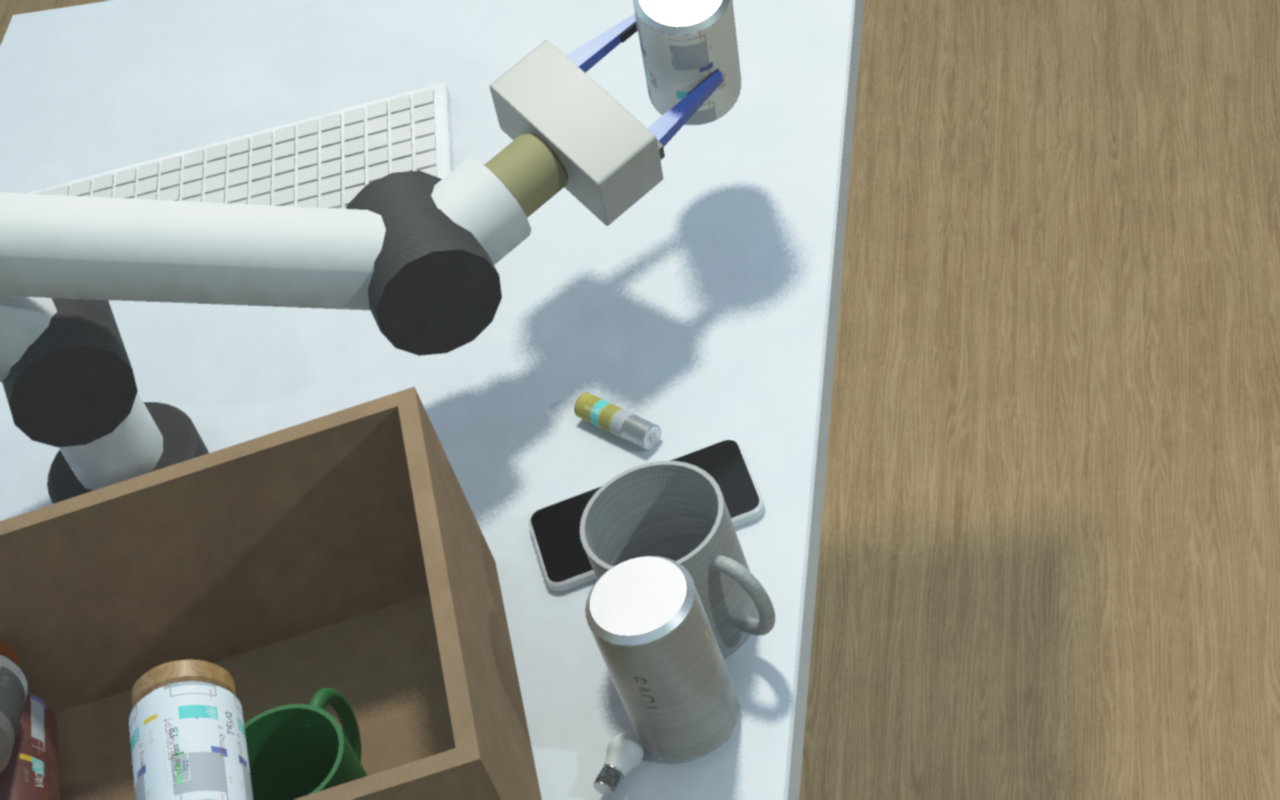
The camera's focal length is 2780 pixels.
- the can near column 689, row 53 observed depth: 1.85 m.
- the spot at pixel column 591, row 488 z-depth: 1.85 m.
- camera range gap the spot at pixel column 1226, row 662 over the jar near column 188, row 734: 1.21 m.
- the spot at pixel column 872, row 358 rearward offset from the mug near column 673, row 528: 1.43 m.
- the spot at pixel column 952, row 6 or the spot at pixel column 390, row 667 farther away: The spot at pixel column 952, row 6.
